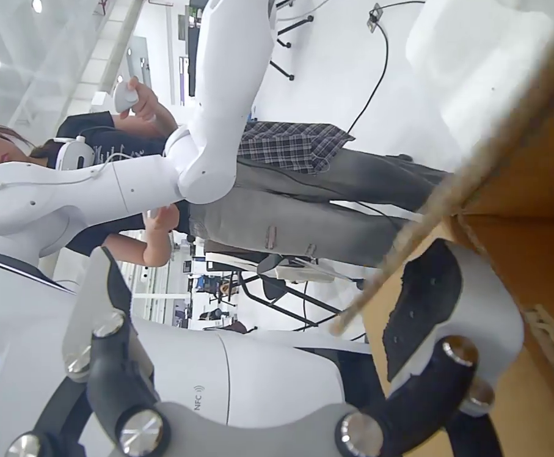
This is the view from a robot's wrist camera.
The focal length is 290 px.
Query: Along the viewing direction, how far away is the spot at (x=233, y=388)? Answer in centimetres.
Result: 36.7 centimetres
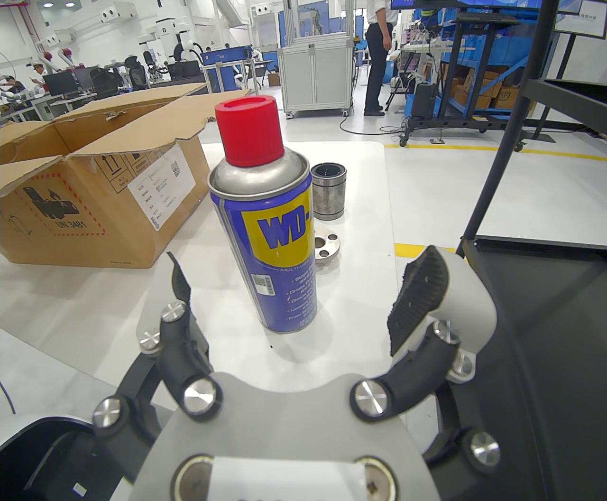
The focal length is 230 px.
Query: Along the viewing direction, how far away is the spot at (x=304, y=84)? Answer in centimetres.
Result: 304.5 centimetres
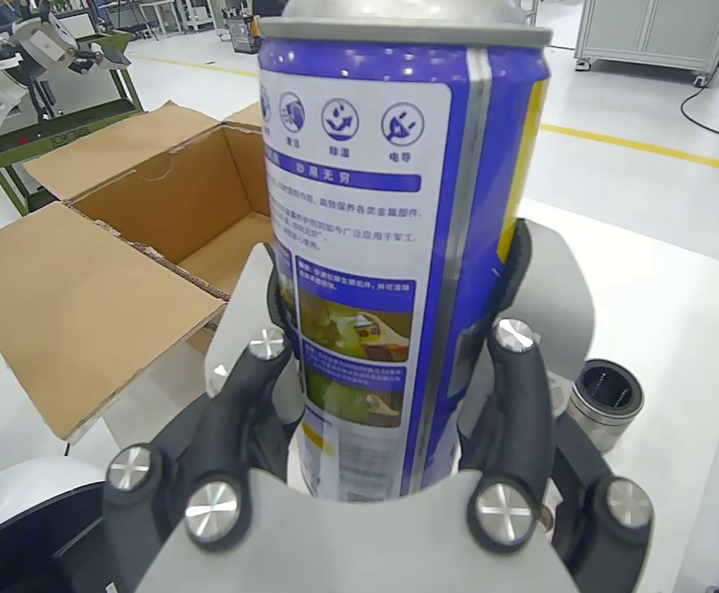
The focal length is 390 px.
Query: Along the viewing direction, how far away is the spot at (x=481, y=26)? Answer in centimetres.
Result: 5.9 centimetres
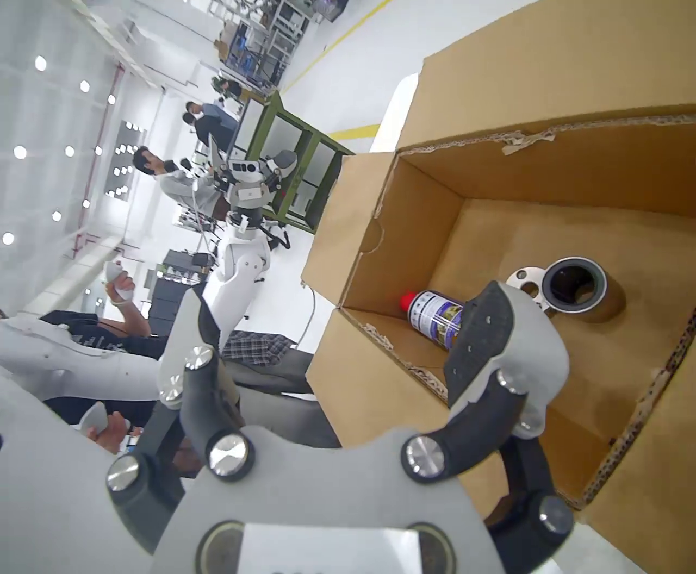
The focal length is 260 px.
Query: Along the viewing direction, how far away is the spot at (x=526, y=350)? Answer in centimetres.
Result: 6.9 centimetres
